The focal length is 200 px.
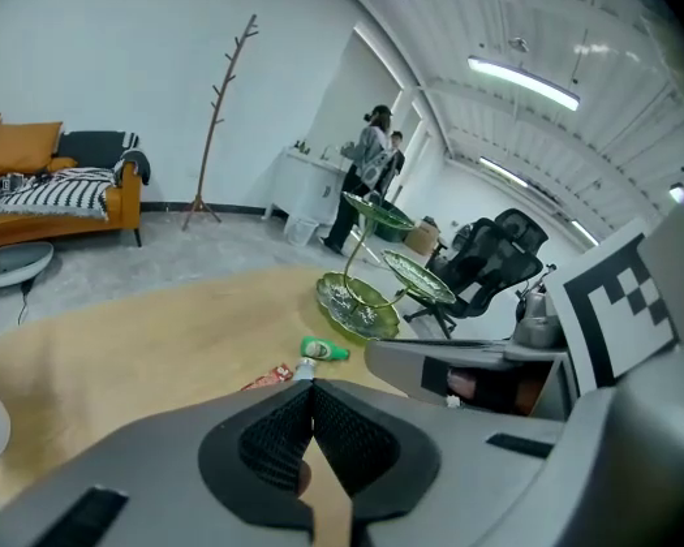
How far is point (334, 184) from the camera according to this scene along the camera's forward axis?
81.13 inches

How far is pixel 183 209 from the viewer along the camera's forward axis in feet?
4.744

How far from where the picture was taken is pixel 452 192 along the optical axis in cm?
463.1

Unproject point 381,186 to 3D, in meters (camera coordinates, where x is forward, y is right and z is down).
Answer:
(1.928, 0.408, -0.876)

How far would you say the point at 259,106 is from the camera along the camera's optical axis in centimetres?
141.2

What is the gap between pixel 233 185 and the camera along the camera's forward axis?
1.710 m

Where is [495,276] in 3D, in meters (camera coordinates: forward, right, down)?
(1.175, 1.026, 0.013)

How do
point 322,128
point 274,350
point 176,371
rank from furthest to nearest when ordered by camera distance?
point 322,128
point 274,350
point 176,371

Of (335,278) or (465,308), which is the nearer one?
(335,278)

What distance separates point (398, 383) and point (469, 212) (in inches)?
219.12

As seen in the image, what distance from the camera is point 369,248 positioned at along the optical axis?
9.506 feet

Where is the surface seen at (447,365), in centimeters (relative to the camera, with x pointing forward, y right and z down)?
(9.5, 5.7, 4.8)

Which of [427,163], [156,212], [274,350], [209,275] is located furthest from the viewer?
[427,163]

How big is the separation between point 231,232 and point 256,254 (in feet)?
1.239

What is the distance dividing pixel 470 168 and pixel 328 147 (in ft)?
13.607

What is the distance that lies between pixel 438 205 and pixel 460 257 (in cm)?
428.5

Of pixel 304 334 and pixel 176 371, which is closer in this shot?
pixel 176 371

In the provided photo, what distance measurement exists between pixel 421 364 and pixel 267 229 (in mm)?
2012

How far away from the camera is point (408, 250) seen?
158.71 inches

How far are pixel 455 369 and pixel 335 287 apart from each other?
45.8cm

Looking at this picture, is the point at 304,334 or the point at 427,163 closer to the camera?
the point at 304,334

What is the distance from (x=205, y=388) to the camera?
20.7 centimetres

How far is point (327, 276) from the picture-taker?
540 millimetres
